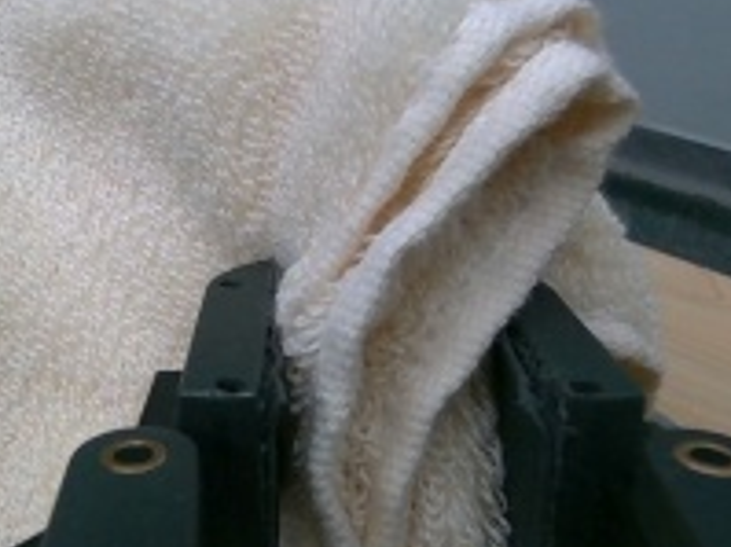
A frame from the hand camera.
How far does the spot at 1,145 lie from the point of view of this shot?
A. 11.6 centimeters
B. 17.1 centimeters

A.

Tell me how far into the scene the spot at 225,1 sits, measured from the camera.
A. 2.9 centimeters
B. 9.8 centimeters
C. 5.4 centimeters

B.

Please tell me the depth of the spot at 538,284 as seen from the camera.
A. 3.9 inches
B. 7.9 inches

A.

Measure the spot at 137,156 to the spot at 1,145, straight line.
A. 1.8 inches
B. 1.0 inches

B.

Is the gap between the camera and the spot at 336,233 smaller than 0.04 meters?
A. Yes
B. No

B.

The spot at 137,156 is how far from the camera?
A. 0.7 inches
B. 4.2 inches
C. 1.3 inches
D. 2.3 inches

B.

